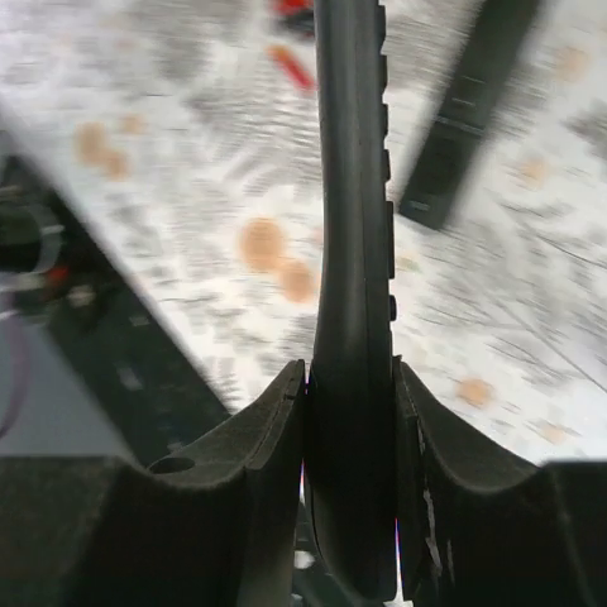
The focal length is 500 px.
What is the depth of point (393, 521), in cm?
11.4
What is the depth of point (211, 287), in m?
0.389
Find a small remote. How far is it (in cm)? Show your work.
Pixel: (462, 123)
Edges: (444, 97), (491, 116)
Size in the image = sqrt((491 - 444)^2 + (116 - 97)^2) = 51 px
Real size ≈ 3.0 cm
Distance from the camera = focal length * real size / size in the image = 500 * 3.0 / 51 = 29.4 cm
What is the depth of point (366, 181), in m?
0.112
